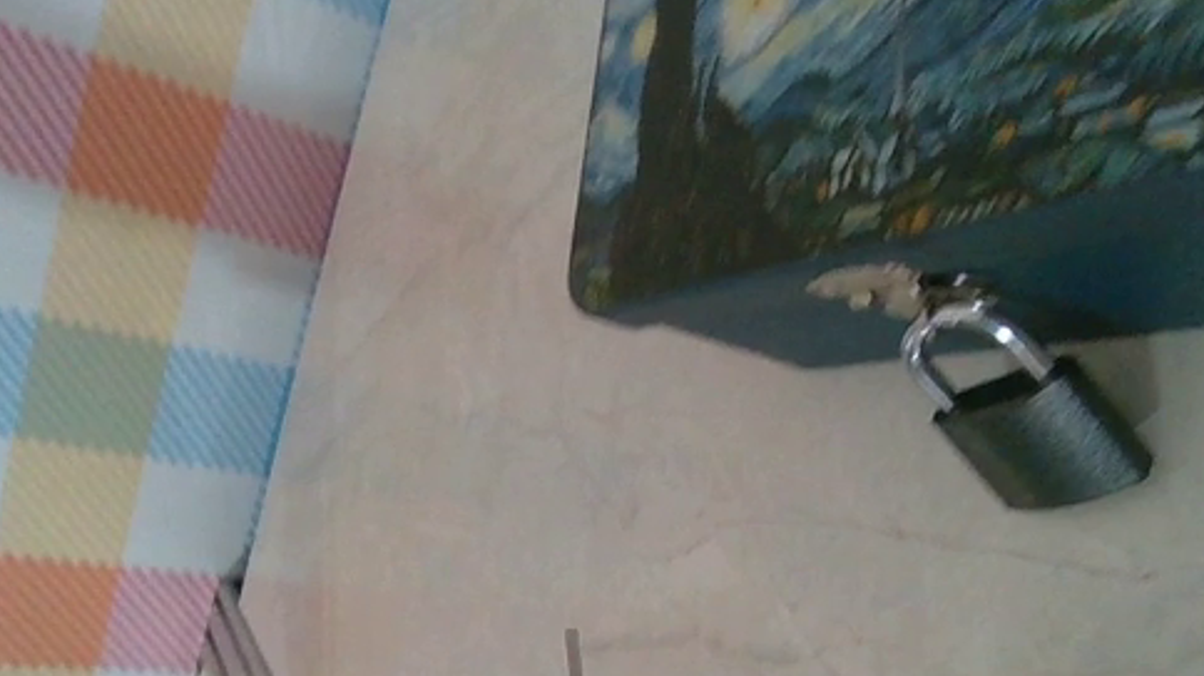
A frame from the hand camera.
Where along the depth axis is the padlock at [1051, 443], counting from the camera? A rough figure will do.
Somewhere near 19 centimeters.
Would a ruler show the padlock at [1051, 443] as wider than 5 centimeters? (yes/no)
No
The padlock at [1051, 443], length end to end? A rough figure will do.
Looks like 5 centimeters.
